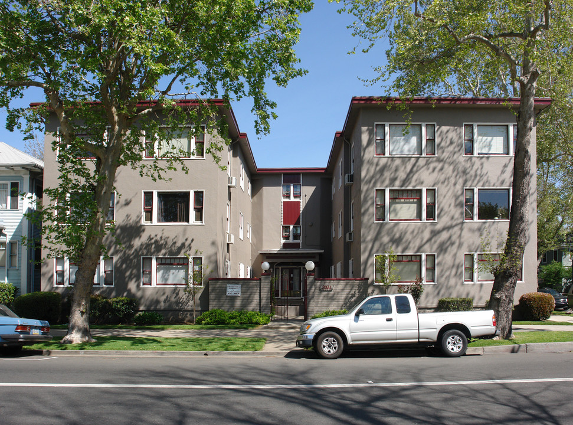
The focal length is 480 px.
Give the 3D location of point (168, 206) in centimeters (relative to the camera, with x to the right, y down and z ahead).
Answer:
(-571, -30, 2303)

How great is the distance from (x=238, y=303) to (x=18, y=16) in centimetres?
1397

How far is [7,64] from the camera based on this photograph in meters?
13.9

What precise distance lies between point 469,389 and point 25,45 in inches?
563

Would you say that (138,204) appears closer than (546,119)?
Yes

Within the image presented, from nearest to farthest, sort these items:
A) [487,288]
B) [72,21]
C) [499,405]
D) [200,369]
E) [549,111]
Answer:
[499,405] < [200,369] < [72,21] < [487,288] < [549,111]

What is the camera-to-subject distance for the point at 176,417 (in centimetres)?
652

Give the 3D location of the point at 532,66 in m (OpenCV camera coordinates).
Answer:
(7.72, -4.56, 14.92)

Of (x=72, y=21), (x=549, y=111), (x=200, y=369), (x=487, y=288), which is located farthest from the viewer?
(x=549, y=111)

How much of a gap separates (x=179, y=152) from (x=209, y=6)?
5079mm

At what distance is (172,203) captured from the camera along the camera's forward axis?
75.6 feet

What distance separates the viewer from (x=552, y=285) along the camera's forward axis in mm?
46812

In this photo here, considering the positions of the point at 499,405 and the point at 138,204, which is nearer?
the point at 499,405

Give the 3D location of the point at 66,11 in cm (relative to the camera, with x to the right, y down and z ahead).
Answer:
(-627, -574, 1358)

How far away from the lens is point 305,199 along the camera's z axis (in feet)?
119

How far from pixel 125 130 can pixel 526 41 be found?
12871 mm

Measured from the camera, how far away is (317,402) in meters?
7.32

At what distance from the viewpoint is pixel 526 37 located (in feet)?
49.3

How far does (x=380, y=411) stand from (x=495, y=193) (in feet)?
60.8

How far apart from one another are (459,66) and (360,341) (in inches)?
476

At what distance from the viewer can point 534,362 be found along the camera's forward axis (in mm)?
10984

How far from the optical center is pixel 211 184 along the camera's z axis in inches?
900

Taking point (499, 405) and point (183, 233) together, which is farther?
point (183, 233)
